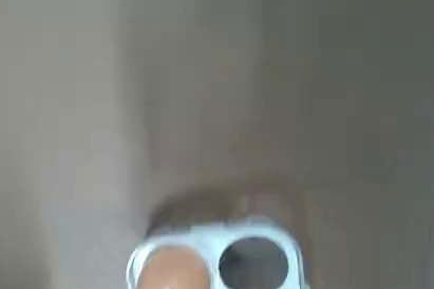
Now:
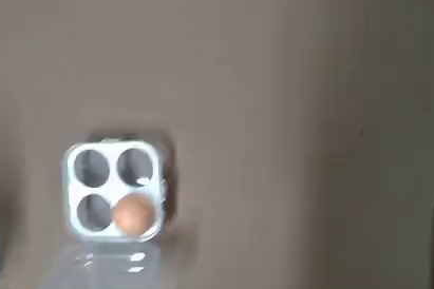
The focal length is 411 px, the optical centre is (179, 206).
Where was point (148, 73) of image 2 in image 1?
[257, 101]
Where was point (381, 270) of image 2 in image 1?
out of view
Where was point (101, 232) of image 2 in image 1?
out of view
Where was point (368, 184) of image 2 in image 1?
out of view
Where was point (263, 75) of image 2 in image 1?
out of view
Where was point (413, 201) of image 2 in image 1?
out of view
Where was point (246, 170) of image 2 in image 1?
[423, 249]
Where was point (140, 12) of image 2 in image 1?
out of view
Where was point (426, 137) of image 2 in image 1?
out of view
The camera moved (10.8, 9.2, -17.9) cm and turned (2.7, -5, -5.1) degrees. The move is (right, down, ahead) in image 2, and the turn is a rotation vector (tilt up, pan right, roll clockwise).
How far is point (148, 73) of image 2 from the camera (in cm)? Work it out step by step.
Match in image 1: (257, 101)
Lens distortion: small
With the camera's turn undone = (257, 101) rotated by (-2.7, 5, 5.1) degrees = (302, 128)
Shift in x = 302 - 148 = 154 px
Pixels from centre = 302 - 179 = 123 px
Depth = (focal length × move right - pixels from centre × move ahead) / shift = (411 × 10.8 - 123 × (-17.9)) / 154 = (4438.8 - (-2201.7)) / 154 = 6640.5 / 154 = 43.1 cm
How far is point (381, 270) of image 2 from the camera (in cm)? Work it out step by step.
Match in image 1: out of view, so can't triangulate
Depth ≈ 42.0 cm
